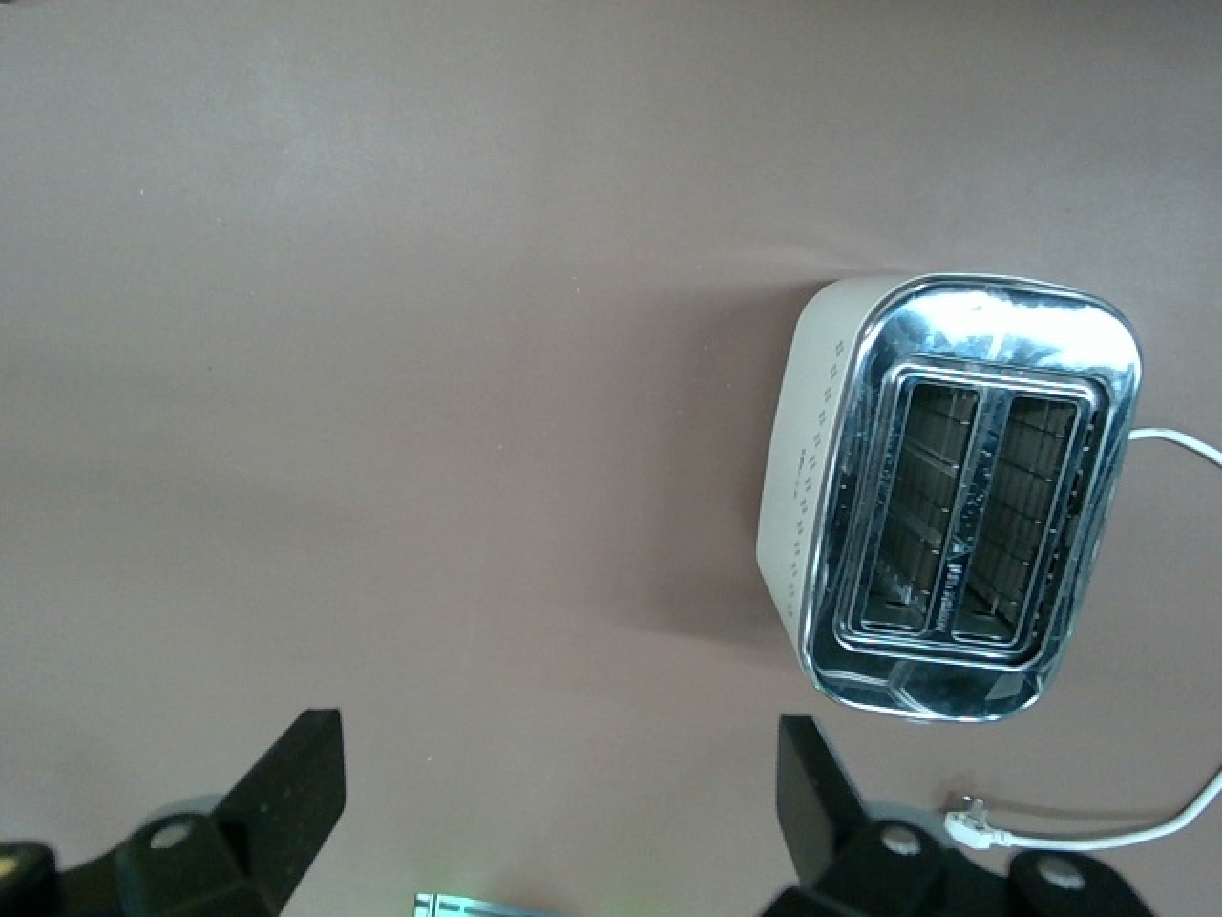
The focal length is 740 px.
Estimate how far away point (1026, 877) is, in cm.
9.5
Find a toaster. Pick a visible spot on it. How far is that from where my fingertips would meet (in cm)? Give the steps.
Where the fingertips would meet: at (567, 730), depth ≈ 16.4 cm
Toaster: at (951, 425), depth ≈ 41.3 cm
Ahead = object depth − fingertip depth = 41.3 − 16.4 = 24.9 cm
Right of the fingertips ≈ 19.9 cm
Down from the fingertips ≈ -8.0 cm
Distance = √(ahead² + right² + down²) = √(24.9² + 19.9² + (-8.0)²) = 32.9 cm
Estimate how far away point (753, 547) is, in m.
0.597
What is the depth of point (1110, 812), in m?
0.646
